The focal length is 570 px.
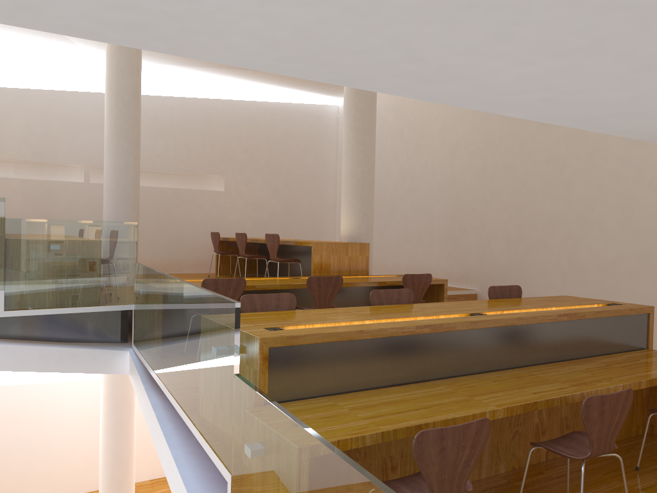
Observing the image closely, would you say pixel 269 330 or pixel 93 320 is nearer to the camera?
pixel 269 330

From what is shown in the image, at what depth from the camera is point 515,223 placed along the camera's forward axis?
23.3 feet

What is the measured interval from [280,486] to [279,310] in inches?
65.9

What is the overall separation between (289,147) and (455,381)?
7.67 meters

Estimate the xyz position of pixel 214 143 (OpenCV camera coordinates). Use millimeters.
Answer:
(-1902, -1720, 9504)

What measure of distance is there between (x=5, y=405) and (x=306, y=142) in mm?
6322

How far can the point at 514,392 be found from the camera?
9.58 feet

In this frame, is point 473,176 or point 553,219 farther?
point 473,176

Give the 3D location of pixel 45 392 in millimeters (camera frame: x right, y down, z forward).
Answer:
(-4136, 2131, 8309)

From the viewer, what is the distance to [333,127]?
10.7 meters

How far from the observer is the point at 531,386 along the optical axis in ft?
10.0

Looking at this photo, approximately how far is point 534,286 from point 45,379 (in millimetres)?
6999

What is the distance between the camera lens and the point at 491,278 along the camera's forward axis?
744 centimetres

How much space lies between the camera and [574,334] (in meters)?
3.76

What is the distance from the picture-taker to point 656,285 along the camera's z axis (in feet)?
18.4

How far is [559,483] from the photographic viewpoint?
3.25 m

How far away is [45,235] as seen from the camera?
4.90m

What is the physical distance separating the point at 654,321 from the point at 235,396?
15.7 ft

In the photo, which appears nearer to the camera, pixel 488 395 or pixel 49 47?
pixel 488 395

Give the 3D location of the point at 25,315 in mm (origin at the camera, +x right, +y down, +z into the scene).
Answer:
(-2565, 585, 4825)

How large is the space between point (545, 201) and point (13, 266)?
5.61m

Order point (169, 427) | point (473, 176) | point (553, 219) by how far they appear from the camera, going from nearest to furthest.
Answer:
point (169, 427), point (553, 219), point (473, 176)

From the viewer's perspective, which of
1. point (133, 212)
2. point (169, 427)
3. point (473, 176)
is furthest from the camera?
point (473, 176)
